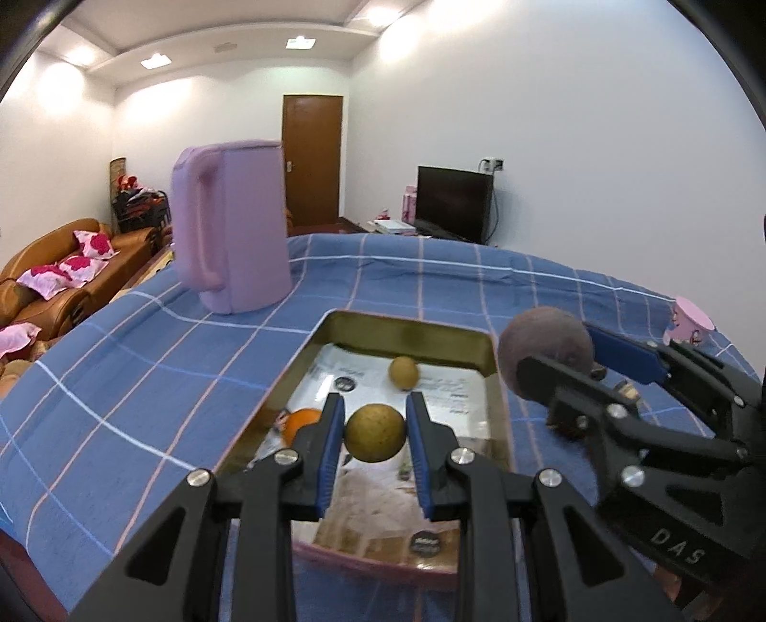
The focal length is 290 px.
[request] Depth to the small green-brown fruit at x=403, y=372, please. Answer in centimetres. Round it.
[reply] About 23 cm.
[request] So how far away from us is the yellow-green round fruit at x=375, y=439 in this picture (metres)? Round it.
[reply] Roughly 0.11 m from the viewpoint.
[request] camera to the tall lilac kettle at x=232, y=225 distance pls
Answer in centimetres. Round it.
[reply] Close to 29 cm.
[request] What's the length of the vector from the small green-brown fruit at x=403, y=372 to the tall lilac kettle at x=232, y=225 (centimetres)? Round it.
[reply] I'd say 25 cm.
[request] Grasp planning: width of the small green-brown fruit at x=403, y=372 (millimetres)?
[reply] Around 26 mm across.
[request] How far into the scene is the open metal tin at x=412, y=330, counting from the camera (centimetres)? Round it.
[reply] Roughly 26 cm from the viewpoint.
